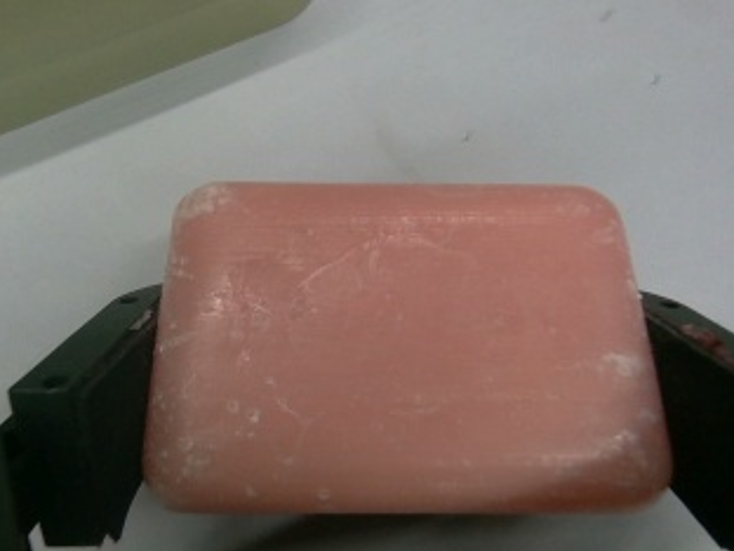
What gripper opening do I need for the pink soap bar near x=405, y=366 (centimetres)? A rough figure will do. ~5 centimetres.
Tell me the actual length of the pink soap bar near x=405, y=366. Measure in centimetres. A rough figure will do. ~7 centimetres.
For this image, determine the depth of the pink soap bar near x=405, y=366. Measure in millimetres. ~69 millimetres.
